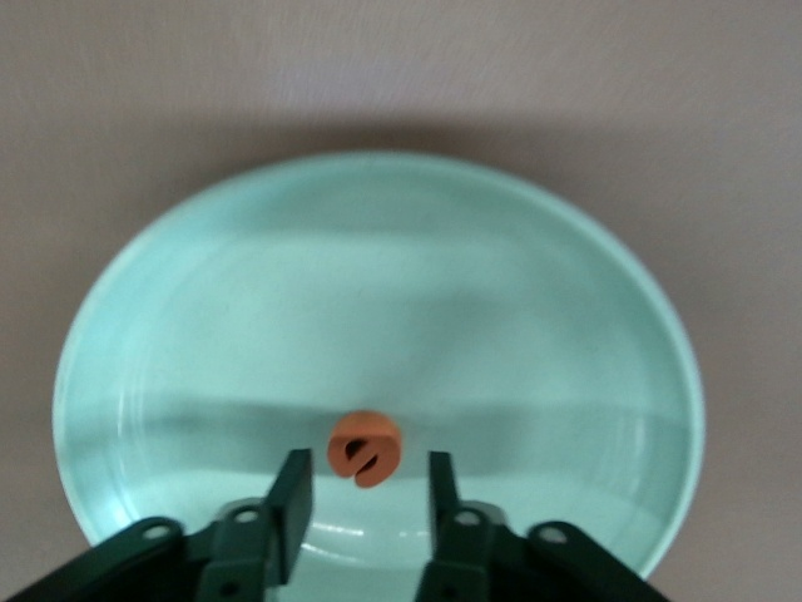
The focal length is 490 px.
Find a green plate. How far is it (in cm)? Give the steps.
Location: (227, 315)
Edge pixels: (57, 378), (698, 378)
Size in the image = 698 - 57 = 641 px
Physical size ≈ 18.3 cm
Distance from the camera = focal length * physical size / size in the image = 490 * 18.3 / 641 = 14.0 cm
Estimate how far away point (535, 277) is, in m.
0.14
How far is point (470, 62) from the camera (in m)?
0.13
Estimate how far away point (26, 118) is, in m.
0.14
